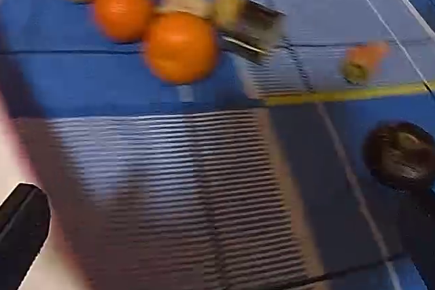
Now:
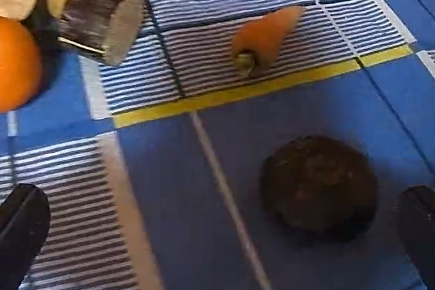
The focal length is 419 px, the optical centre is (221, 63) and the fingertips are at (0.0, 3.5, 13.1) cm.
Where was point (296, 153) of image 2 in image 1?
[391, 130]
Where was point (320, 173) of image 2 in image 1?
[409, 142]
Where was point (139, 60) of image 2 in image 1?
[277, 63]
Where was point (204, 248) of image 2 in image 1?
[329, 188]
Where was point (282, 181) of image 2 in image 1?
[381, 149]
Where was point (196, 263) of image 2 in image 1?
[323, 197]
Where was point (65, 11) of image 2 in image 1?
[235, 19]
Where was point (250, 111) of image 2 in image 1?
[355, 107]
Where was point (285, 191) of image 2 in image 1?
[383, 156]
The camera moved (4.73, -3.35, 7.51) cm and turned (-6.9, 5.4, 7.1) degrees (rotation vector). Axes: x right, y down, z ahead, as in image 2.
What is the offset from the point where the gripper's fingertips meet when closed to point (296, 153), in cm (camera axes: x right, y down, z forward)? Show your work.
Match in image 1: (391, 130)
Lens distortion: large, but it has little effect on this depth
Corrected for the turn = (391, 130) rotated by (6.9, -5.4, -7.1) degrees = (349, 60)
Shift in y = 60 - 153 = -93 px
Pixels from centre = 60 - 63 = -3 px
Depth = (focal length · move down - pixels from centre · move ahead) / shift = (419 · (-3.35) - (-3) · 7.51) / (-93) = (-1403.65 - (-22.53)) / (-93) = -1381.12 / (-93) = 14.9 cm
Right of the camera = (x - centre x) · depth / focal length = (296 - 221) · 14.9 / 419 = 2.7 cm
Down from the camera = (y - centre y) · depth / focal length = (153 - 63) · 14.9 / 419 = 3.2 cm
From the fingertips = (right, down, depth) - fingertips = (2.7, 3.2, 14.9) - (0.0, 3.5, 13.1) = (2.7, -0.3, 1.8) cm
Is that point where the fingertips would close? no
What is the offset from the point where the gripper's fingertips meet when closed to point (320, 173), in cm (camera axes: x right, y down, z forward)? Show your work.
Match in image 1: (409, 142)
Lens distortion: large, but it has little effect on this depth
Corrected for the turn = (409, 142) rotated by (6.9, -5.4, -7.1) degrees = (366, 69)
Shift in y = 69 - 173 = -104 px
Pixels from centre = 69 - 63 = 6 px
Depth = (focal length · move down - pixels from centre · move ahead) / shift = (419 · (-3.35) - 6 · 7.51) / (-104) = (-1403.65 - 45.06) / (-104) = -1448.71 / (-104) = 13.9 cm
Right of the camera ≈ 3.4 cm
Down from the camera ≈ 3.8 cm
From the fingertips = (right, down, depth) - fingertips = (3.4, 3.8, 13.9) - (0.0, 3.5, 13.1) = (3.4, 0.3, 0.8) cm
Is that point where the fingertips would close? maybe
